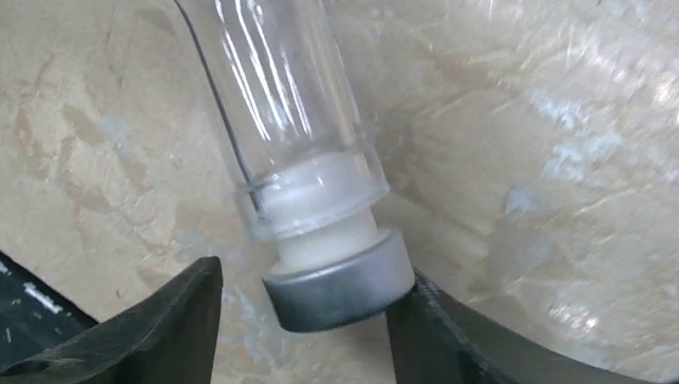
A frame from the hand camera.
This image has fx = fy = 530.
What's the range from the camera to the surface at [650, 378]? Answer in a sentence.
The picture puts the surface at [650, 378] at a depth of 0.157 m.
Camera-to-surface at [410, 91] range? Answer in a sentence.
The distance between the lens and the surface at [410, 91] is 0.155 m.
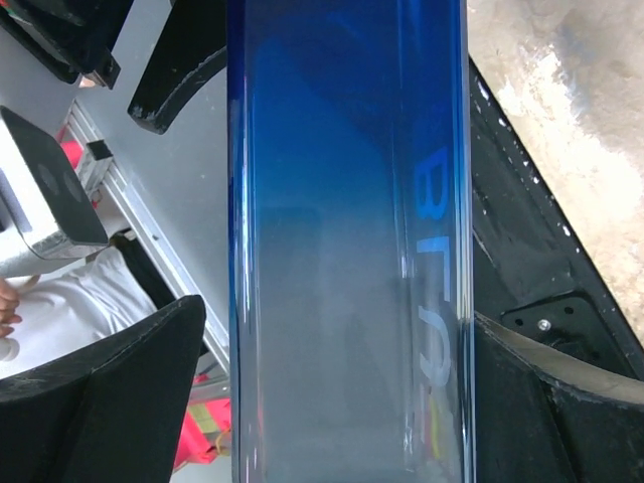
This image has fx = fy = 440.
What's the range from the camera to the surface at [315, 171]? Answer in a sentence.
The picture puts the surface at [315, 171] at a depth of 0.112 m.
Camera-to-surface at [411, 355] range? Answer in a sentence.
The distance between the lens and the surface at [411, 355] is 0.113 m.
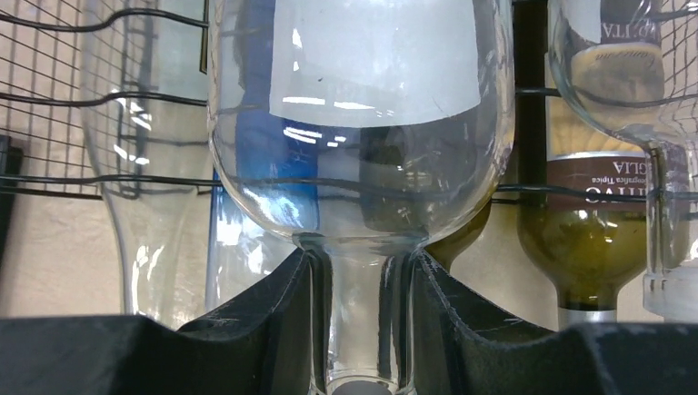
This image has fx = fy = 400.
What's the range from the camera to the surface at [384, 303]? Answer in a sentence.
The picture puts the surface at [384, 303] at a depth of 0.112 m.
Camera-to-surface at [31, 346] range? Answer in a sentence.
The distance between the lens and the surface at [31, 346] is 0.034 m.
